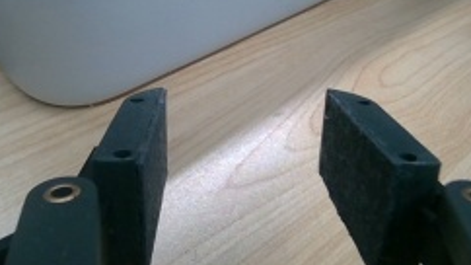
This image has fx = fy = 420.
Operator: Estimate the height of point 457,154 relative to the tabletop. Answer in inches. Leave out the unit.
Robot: 0.0
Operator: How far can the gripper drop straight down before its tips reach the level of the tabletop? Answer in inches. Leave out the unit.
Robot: 1.7
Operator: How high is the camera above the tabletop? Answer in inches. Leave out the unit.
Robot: 5.1
